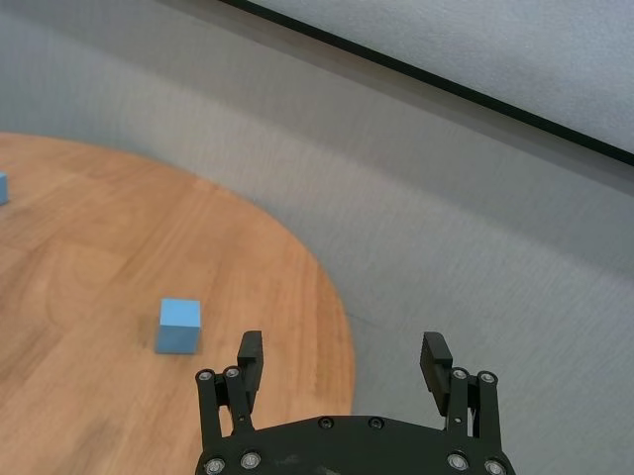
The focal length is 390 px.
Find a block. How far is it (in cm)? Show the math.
Location: (179, 331)
Endpoints: (176, 353), (180, 300)
Size in pixels = sqrt((180 - 176)^2 + (353 - 300)^2) = 53 px
Real size ≈ 4.0 cm
Distance from the camera = focal length * real size / size in pixels = 390 * 4.0 / 53 = 29.4 cm
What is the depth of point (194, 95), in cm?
54.9
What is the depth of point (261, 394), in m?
0.301
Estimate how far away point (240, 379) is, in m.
0.138
